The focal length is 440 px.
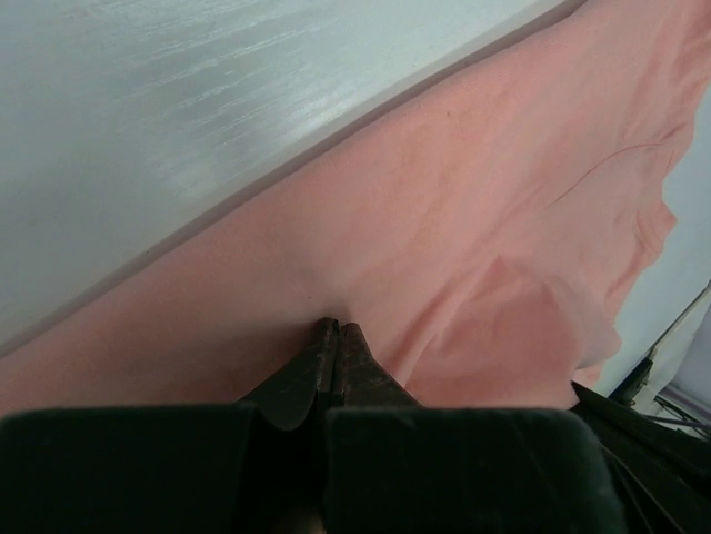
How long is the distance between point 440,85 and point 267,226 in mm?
67

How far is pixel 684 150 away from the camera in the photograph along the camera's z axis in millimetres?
279

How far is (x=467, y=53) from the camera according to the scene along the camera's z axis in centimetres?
13.4

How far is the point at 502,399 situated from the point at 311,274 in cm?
17.0

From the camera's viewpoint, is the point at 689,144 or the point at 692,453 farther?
the point at 689,144

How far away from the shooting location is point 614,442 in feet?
0.542

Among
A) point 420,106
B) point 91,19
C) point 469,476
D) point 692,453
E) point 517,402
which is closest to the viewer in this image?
point 469,476

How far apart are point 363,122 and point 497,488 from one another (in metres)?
0.109

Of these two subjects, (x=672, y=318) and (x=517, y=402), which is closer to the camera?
(x=517, y=402)

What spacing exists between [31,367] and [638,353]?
0.629 meters

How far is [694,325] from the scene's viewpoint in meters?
0.690

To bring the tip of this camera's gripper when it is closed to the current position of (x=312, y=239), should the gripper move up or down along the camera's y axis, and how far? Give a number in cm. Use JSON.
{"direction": "up", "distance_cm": 2.6}

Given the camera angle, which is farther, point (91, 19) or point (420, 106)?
point (420, 106)

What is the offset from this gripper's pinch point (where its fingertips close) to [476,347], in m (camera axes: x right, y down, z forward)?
(0.064, 0.020, 0.064)

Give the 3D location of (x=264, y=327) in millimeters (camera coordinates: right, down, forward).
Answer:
(-28, 16, 130)

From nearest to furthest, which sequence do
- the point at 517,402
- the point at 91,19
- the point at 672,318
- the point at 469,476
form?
the point at 469,476 → the point at 91,19 → the point at 517,402 → the point at 672,318

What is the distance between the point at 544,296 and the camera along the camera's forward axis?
0.239m

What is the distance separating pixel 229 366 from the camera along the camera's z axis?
12.9cm

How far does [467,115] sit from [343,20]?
54 millimetres

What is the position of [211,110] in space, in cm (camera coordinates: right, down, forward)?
(-3.2, -3.6, 9.5)

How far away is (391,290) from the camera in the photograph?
0.157 meters

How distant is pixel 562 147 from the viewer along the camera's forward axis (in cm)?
19.0

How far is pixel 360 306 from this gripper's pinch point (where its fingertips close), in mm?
8

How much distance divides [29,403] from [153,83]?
0.256ft

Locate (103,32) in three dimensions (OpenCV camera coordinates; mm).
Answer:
(-46, -43, 78)

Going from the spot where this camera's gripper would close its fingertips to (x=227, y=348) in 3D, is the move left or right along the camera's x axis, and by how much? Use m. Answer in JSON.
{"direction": "left", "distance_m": 0.032}

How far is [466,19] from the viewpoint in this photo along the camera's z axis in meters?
0.127
